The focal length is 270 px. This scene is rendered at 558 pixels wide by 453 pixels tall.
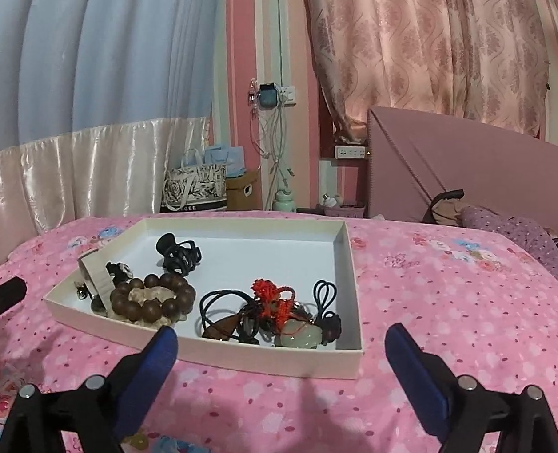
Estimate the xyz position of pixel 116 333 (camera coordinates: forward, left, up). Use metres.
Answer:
(0.197, 0.144, -0.092)

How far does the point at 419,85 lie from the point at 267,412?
4.548 feet

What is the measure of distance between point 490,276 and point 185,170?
967 millimetres

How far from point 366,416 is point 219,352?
11.4cm

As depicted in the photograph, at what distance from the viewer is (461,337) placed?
188 mm

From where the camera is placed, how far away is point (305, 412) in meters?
0.150

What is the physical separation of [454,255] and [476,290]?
82mm

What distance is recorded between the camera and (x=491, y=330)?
18.7cm

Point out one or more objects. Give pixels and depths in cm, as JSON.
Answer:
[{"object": "bedspread", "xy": [434, 293], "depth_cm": 24.9}]

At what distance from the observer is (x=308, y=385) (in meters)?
0.172

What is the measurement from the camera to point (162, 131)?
80.0cm

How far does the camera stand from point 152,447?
0.383 ft

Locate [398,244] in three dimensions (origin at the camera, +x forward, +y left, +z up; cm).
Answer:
(35.7, -16.7, -2.3)

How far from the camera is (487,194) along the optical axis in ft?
3.475

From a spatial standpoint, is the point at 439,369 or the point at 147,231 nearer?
the point at 439,369

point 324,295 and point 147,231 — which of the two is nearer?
point 324,295

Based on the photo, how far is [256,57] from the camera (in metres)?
1.155

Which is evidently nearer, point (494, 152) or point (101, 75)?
point (101, 75)
